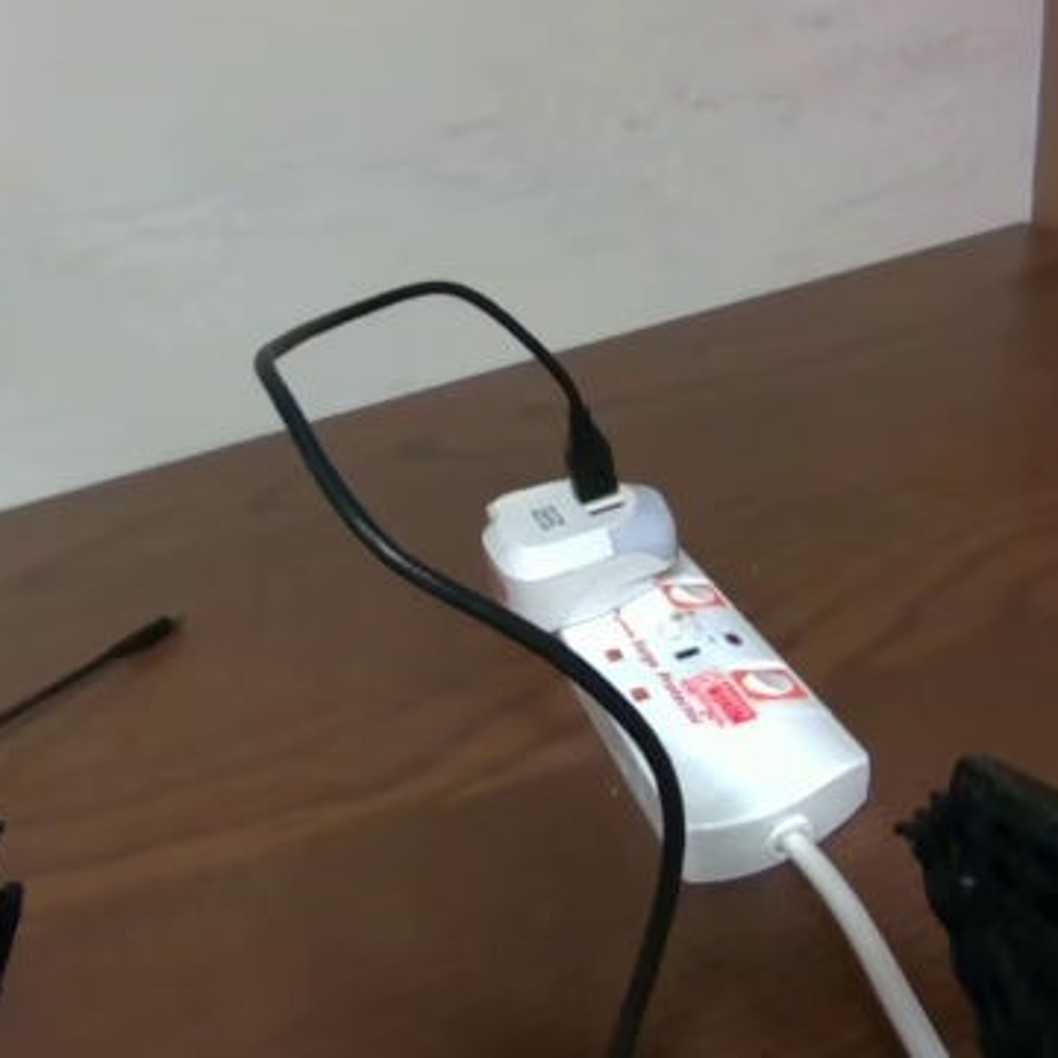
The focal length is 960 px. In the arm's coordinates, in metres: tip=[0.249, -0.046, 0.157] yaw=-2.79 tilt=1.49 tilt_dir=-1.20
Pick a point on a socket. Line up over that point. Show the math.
Socket: pixel (697, 692)
Going straight down, the gripper lands: below the image
Error right in the image ≈ 0.062 m
Error up in the image ≈ 0.175 m
Image right, in the arm's axes = (cos(yaw), sin(yaw)) = (cos(-2.79), sin(-2.79)) = (-0.939, -0.344)
Image up, in the arm's axes = (-sin(yaw), cos(yaw)) = (0.344, -0.939)
Move = error right × image right + error up × image up = 0.062 × (-0.939, -0.344) + 0.175 × (0.344, -0.939) = (0.002, -0.186) m
Goal = tip + move = (0.249, -0.046) + (0.002, -0.186) = (0.251, -0.232) m
Distance to move = √(0.002² + (-0.186)²) = 0.186 m
Already lined up (within 0.02 m)? 0.186 ≥ 0.02, so no
